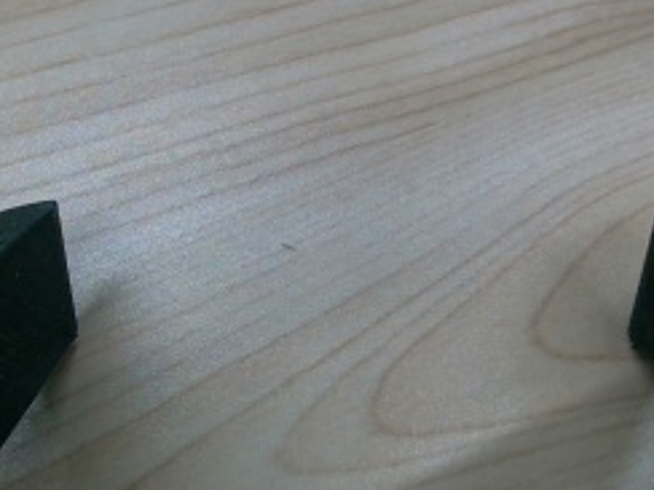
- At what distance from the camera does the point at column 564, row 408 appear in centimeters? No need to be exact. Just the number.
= 9
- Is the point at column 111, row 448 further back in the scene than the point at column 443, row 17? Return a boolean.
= False
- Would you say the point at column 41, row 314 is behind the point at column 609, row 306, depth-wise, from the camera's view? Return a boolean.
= False
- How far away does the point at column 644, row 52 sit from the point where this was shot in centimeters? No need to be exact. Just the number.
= 12
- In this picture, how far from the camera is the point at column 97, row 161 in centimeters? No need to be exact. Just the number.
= 11
